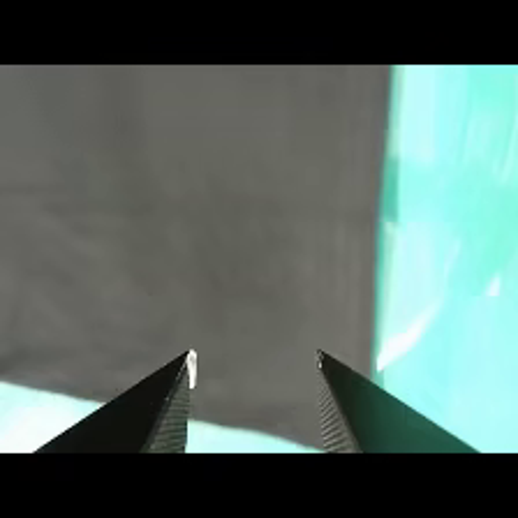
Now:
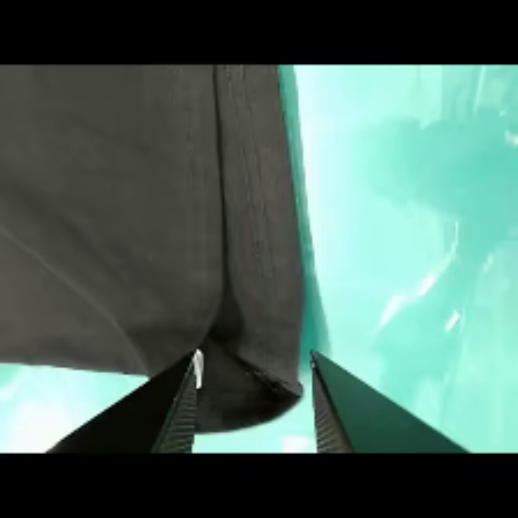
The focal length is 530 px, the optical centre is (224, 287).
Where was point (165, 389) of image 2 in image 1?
on the gripper
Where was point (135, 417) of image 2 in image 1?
on the gripper
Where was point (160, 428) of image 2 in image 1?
on the gripper
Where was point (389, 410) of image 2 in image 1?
on the gripper
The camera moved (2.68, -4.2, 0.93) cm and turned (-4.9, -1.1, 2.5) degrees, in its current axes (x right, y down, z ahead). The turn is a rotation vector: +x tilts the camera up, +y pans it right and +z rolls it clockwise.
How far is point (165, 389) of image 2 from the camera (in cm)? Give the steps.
Match in image 1: it moves with the camera, so can't triangulate
Depth by eye ~ 13.4 cm
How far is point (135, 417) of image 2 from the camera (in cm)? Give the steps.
Match in image 1: it moves with the camera, so can't triangulate
Depth by eye ~ 11.8 cm
